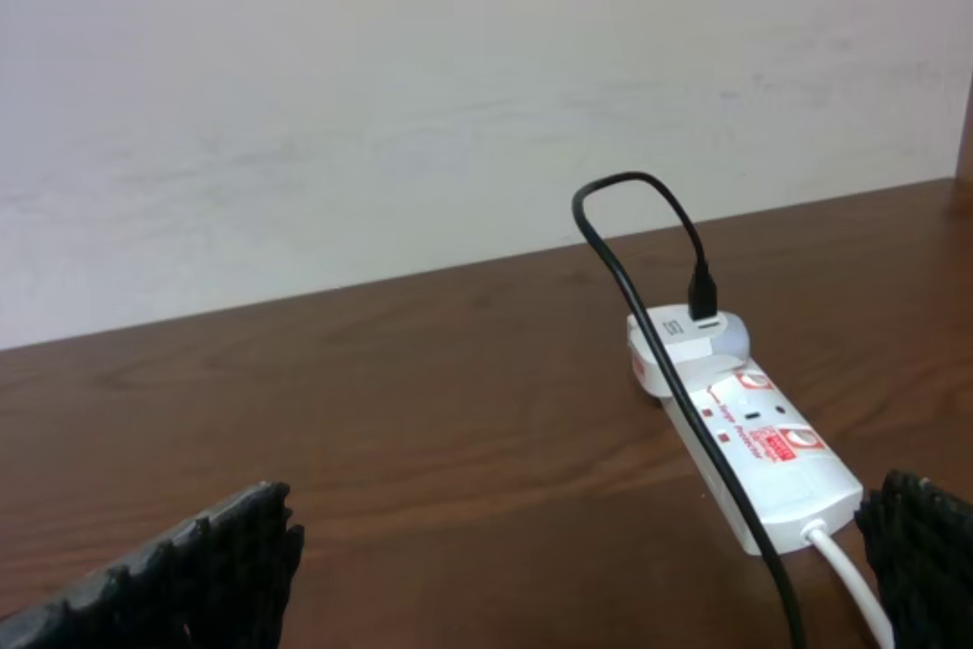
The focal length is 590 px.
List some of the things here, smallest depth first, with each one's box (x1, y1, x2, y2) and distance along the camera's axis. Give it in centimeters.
white power strip: [571, 171, 894, 649]; 27.9 cm
white plug adapter: [627, 305, 863, 555]; 28.3 cm
black usb cable: [571, 171, 805, 649]; 35.8 cm

